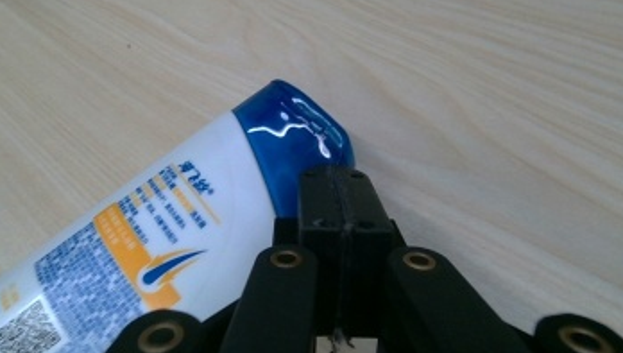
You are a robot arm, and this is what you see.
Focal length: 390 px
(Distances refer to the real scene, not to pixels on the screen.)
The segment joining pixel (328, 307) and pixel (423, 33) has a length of 13.8 centimeters.
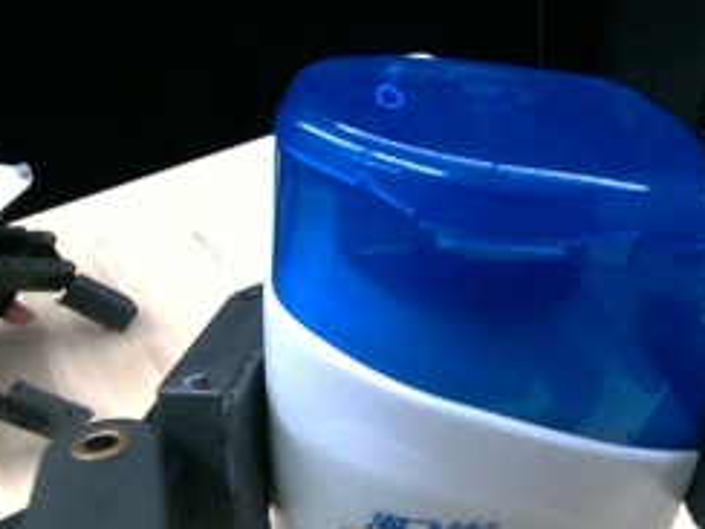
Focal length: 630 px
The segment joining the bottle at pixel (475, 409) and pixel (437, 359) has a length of 0.7 centimeters.
